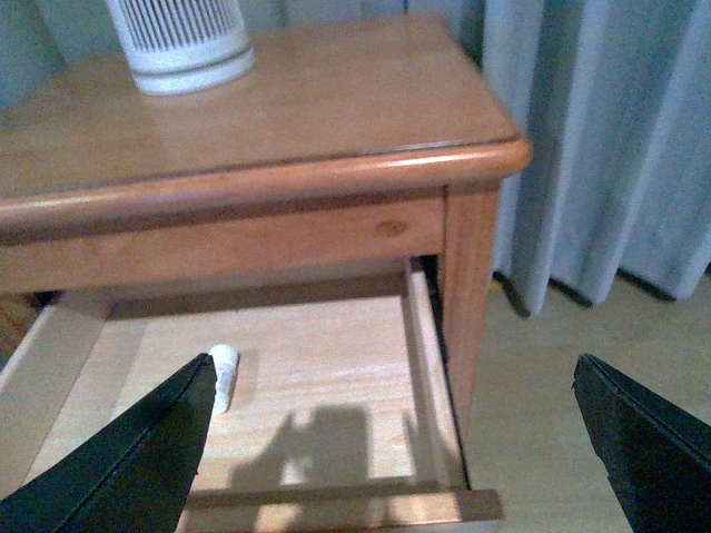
### What's the camera's distance to the spot at pixel column 205, row 362?
a) 95 mm
b) 175 mm
a

### Find the distance between the drawer located at column 324, row 357 and the camera.
a) 283 mm
b) 427 mm
c) 187 mm
b

### What's the depth of the spot at pixel column 576, row 238 in this frame?
a) 517 mm
b) 785 mm
b

### How far is the drawer located at column 324, row 357 away from the spot at pixel column 151, row 87?
a) 610 mm
b) 333 mm
b

### How far is the spot at pixel column 594, row 425 from me, looking through this camera?
a) 93 mm
b) 158 mm
a

